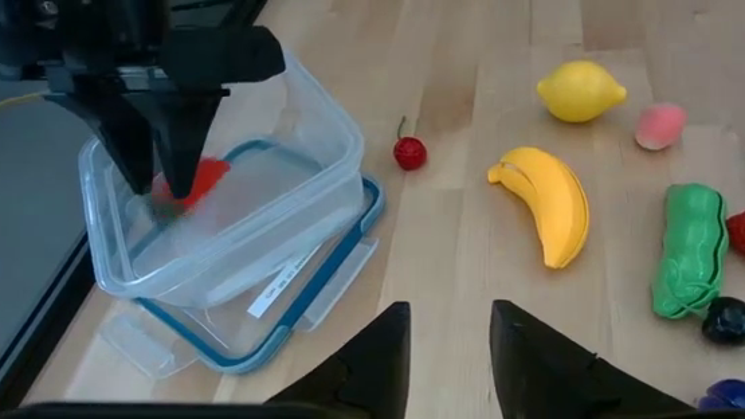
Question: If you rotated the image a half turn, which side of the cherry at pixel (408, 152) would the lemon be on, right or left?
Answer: Left.

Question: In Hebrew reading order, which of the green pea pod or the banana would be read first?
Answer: The green pea pod.

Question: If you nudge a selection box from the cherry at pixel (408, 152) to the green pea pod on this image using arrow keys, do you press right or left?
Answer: Right.

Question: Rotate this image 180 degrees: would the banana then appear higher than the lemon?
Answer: Yes.

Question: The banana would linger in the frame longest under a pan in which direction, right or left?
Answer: Right.

